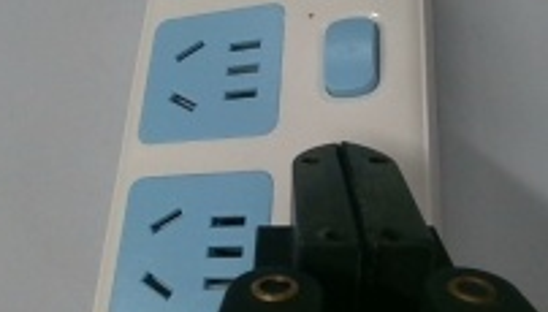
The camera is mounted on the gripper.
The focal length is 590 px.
Give the pixel coordinates of the blue switch. (351, 55)
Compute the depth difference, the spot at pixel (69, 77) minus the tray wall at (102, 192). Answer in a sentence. I don't see any tray wall in this image.
